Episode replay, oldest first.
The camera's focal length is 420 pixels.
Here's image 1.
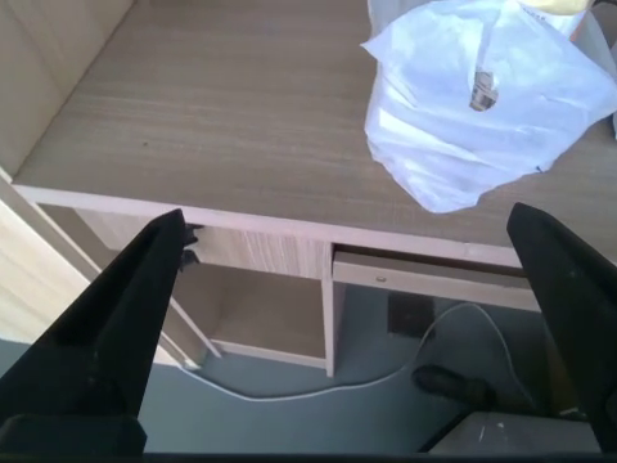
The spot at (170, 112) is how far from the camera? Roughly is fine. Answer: 46 centimeters
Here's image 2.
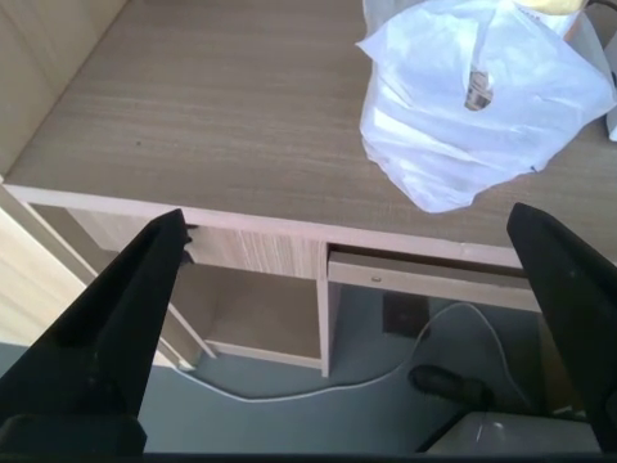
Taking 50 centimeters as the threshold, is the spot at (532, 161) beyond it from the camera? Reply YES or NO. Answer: NO
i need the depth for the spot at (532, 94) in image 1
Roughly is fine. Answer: 29 centimeters
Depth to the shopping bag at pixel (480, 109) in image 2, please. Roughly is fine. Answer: 30 centimeters
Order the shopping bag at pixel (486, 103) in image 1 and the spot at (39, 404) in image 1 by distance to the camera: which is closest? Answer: the spot at (39, 404) in image 1
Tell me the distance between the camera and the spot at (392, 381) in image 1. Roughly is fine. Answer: 98 centimeters
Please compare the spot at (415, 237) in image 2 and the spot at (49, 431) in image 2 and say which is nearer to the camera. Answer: the spot at (49, 431) in image 2
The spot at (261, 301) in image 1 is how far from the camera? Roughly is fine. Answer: 97 centimeters
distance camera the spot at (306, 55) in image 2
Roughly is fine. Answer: 50 centimeters
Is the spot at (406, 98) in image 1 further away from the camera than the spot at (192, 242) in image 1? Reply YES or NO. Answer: NO
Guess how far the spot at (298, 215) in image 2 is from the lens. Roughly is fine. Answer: 38 centimeters
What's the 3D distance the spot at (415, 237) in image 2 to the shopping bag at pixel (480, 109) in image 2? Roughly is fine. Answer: 12 centimeters
